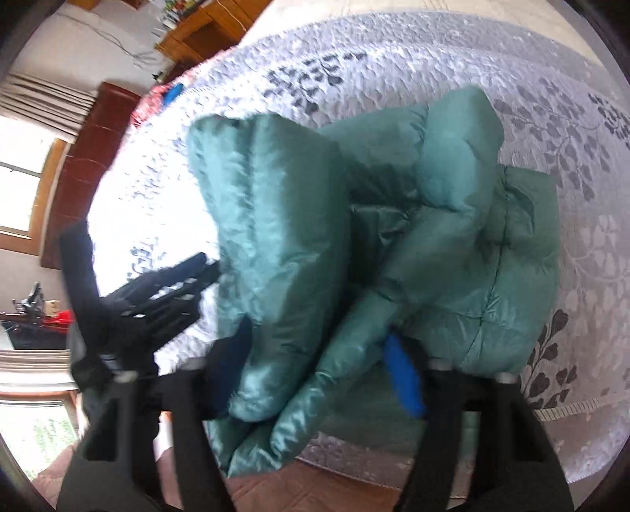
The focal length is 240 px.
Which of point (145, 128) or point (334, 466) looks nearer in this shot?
point (334, 466)

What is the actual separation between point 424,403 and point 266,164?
105 millimetres

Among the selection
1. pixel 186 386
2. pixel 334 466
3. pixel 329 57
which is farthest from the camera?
pixel 329 57

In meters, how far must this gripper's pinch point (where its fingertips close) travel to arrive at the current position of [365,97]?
0.280

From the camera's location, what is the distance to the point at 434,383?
0.213ft

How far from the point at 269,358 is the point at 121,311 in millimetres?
120

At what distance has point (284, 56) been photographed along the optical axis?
0.322m

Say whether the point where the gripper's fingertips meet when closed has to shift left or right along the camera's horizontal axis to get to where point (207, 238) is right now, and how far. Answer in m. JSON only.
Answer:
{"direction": "left", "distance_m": 0.164}

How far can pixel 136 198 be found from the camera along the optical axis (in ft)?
1.494

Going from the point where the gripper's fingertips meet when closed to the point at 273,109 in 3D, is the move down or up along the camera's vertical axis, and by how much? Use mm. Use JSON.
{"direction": "up", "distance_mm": 264}

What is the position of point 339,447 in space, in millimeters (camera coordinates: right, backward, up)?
(28, -231, -224)

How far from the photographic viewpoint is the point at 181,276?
22.6 centimetres

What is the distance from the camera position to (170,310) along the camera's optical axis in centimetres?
15.5

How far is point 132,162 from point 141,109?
91.3 centimetres

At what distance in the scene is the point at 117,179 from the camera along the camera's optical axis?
0.513 metres

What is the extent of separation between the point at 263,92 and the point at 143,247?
1.278 feet

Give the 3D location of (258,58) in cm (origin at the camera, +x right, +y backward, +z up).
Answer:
(-11.4, -35.1, 40.3)

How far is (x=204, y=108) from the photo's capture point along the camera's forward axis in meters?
0.403

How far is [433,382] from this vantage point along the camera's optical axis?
66 mm

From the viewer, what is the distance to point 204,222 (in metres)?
0.347

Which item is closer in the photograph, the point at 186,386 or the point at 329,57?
the point at 186,386

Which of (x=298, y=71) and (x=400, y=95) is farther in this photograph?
(x=298, y=71)

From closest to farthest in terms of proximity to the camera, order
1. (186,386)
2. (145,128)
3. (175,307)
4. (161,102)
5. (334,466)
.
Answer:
(186,386) → (175,307) → (334,466) → (145,128) → (161,102)

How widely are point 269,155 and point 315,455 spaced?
32.8 cm

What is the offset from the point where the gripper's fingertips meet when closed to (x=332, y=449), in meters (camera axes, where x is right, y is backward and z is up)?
(0.019, -0.104, -0.194)

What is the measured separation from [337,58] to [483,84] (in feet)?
0.713

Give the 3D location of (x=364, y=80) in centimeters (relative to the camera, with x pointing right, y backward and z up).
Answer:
(6.5, -25.7, 24.2)
